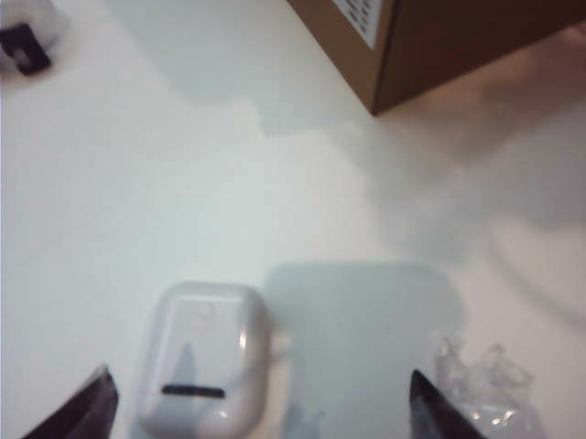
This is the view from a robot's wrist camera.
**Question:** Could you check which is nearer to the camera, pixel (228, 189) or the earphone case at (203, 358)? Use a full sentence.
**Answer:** Of the two, pixel (228, 189) and the earphone case at (203, 358), the one nearest the camera is the earphone case at (203, 358).

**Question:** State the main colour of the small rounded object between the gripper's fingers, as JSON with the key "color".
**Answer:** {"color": "white"}

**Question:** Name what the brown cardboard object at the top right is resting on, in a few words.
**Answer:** a white surface

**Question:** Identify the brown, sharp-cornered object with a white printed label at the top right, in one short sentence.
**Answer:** It is a cardboard box.

